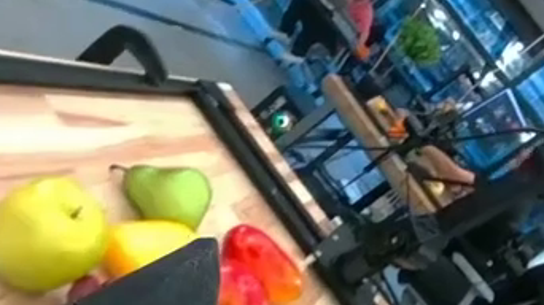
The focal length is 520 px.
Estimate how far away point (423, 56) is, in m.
2.51
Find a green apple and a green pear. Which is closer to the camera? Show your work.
Green apple: pixel (45, 227), depth: about 33.9 cm
Green pear: pixel (169, 191), depth: about 50.4 cm
Compare the depths: 33.9 < 50.4
Closer: green apple
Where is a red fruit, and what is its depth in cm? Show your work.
Location: (253, 250)
Endpoints: (229, 231), (299, 296)
Span in pixels = sqrt((299 - 229)^2 + (296 - 231)^2) = 96 px
Real span: about 10.8 cm
Depth = focal length * real span / span in pixels = 520 * 10.8 / 96 = 58.5 cm
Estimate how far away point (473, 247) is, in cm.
219.3
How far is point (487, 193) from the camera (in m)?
0.71
